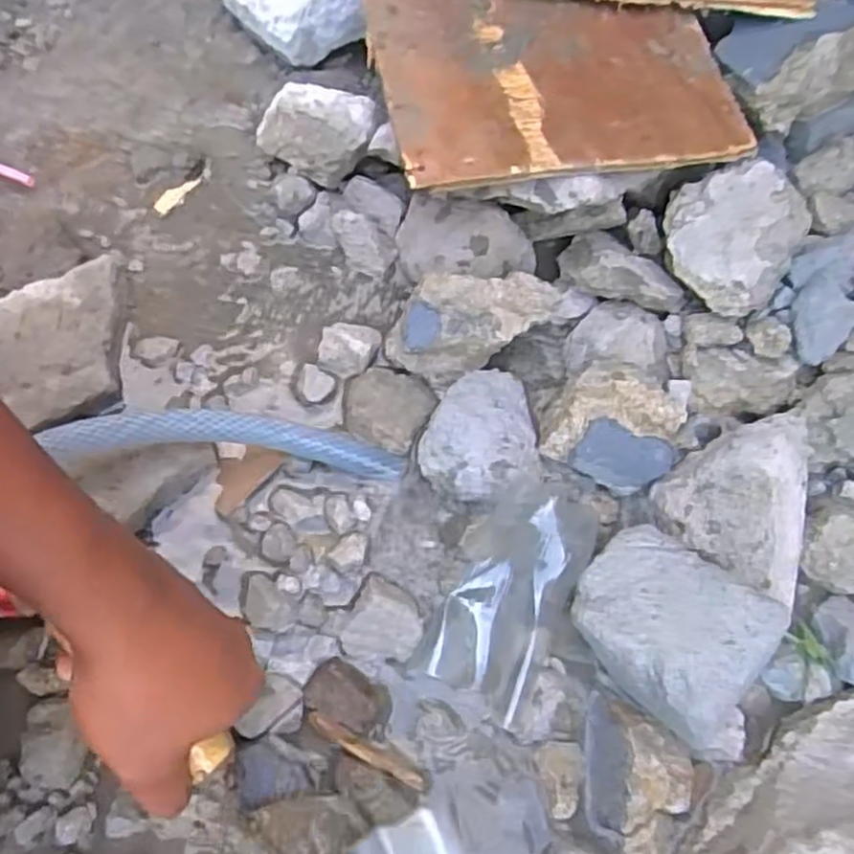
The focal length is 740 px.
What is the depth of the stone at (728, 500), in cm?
45.6
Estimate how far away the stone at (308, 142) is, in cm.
55.5
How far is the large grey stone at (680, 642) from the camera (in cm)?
41.3
